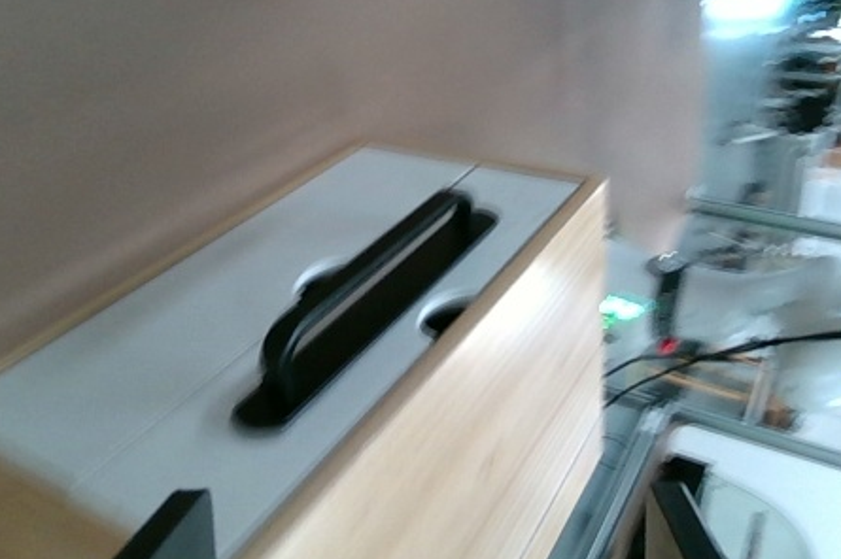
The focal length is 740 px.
The real-world width of the handle is close to 0.043 m.
